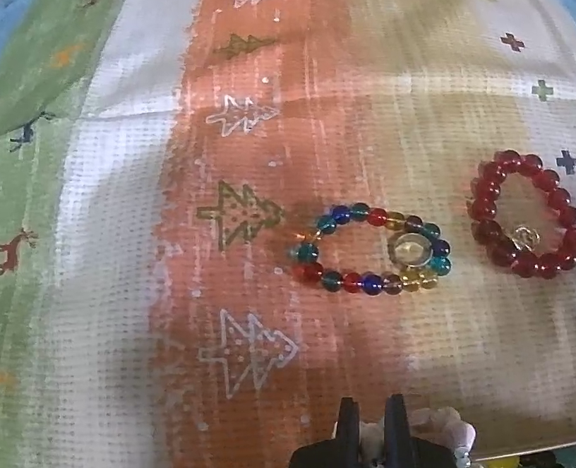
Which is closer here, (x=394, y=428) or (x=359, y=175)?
(x=394, y=428)

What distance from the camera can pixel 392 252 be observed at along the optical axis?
20.4 centimetres

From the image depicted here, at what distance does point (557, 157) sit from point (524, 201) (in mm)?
46

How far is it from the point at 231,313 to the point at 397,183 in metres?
0.11

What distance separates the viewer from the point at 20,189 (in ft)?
0.76

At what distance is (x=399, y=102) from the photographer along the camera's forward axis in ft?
0.80

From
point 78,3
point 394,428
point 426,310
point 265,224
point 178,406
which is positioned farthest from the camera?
point 78,3

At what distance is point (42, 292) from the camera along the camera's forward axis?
0.658 feet

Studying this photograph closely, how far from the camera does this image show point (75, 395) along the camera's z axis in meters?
0.17

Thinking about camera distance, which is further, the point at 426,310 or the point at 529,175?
the point at 529,175

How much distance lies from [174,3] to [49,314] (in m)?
0.24

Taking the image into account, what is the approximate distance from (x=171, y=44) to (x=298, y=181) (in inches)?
5.91

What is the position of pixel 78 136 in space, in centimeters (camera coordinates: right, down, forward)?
(-13.1, -6.4, 24.3)

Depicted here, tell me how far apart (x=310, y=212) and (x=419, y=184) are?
0.196ft

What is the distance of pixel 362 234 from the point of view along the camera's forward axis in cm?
20.9

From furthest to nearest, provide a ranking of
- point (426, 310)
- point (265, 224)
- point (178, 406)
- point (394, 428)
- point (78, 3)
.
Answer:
point (78, 3) → point (265, 224) → point (426, 310) → point (178, 406) → point (394, 428)

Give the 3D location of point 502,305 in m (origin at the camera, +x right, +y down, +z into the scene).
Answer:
(0.103, 0.033, 0.189)

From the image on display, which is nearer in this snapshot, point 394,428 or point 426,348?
point 394,428

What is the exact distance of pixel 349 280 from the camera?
19.8cm

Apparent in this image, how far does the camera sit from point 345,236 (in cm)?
20.9

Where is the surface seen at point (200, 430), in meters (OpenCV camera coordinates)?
(-0.039, 0.079, 0.164)

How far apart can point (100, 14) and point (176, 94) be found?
0.14 meters

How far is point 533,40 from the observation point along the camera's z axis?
0.27m
